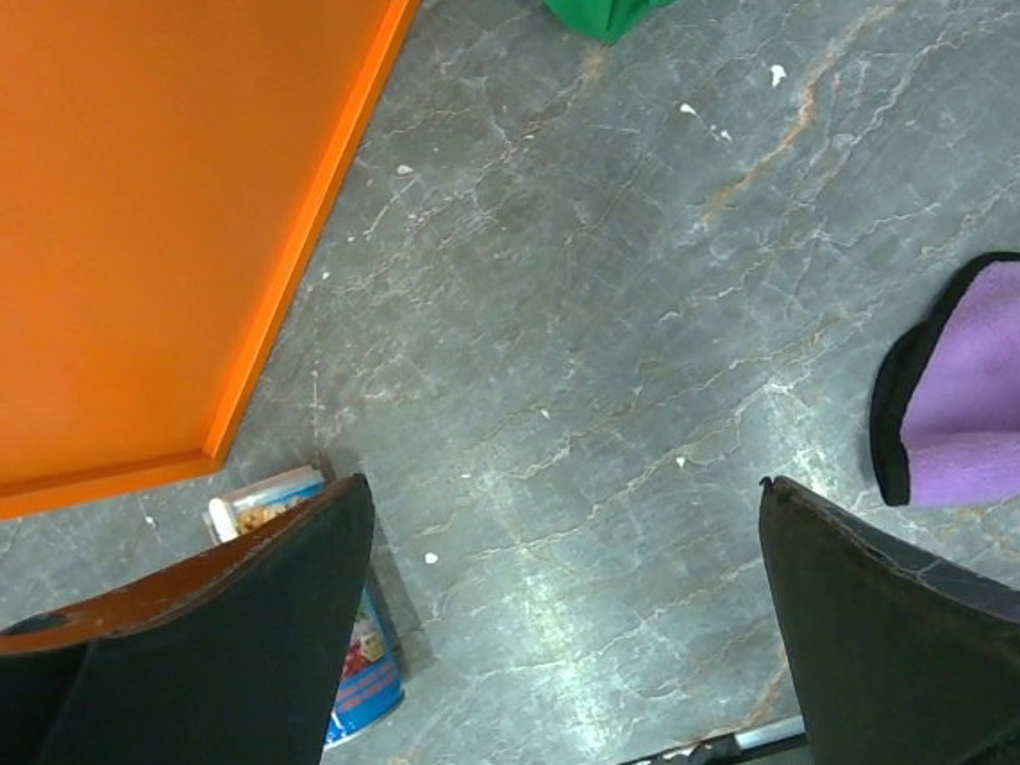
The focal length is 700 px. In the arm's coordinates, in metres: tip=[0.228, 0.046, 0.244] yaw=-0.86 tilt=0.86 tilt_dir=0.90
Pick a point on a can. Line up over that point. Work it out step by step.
Can: pixel (370, 692)
Going straight down, the gripper lands at: (658, 433)
Error right in the picture ≈ -0.151 m
Error up in the picture ≈ -0.138 m
Picture right, in the arm's axes = (cos(yaw), sin(yaw)) = (cos(-0.86), sin(-0.86)) = (0.652, -0.758)
Picture up, in the arm's axes = (-sin(yaw), cos(yaw)) = (0.758, 0.652)
Move = error right × picture right + error up × picture up = -0.151 × (0.652, -0.758) + (-0.138) × (0.758, 0.652) = (-0.203, 0.024) m
Goal = tip + move = (0.228, 0.046) + (-0.203, 0.024) = (0.025, 0.070) m
Length of the move = √((-0.203)² + 0.024²) = 0.204 m
Lined up already (within 0.02 m)? 0.204 ≥ 0.02, so no
